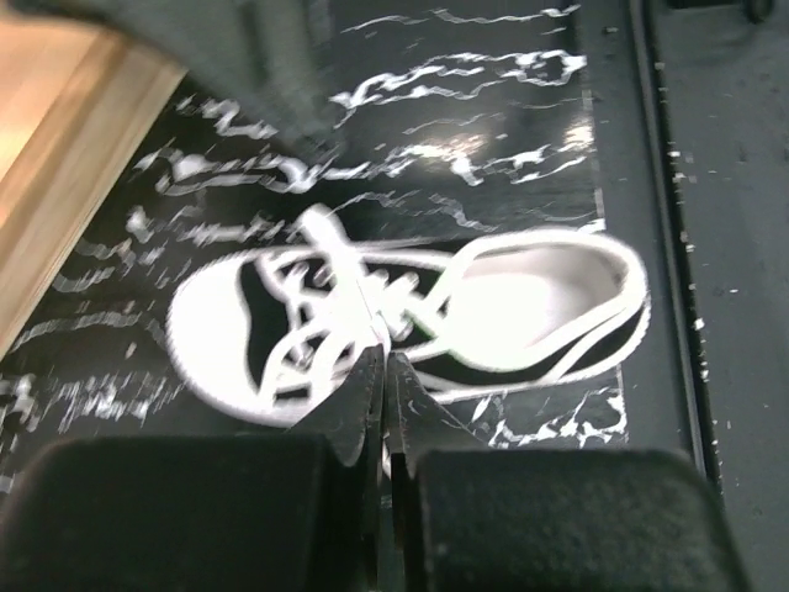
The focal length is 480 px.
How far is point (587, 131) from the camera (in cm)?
28.7
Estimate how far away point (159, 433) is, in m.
0.285
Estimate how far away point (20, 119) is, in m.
0.302
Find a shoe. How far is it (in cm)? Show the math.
Pixel: (515, 311)
Edges: (169, 335), (642, 266)
Apparent size = √((642 - 169)² + (335 - 266)²) = 478 px
Actual size ≈ 22.6 cm
Depth = focal length · actual size / apparent size = 480 · 22.6 / 478 = 22.7 cm
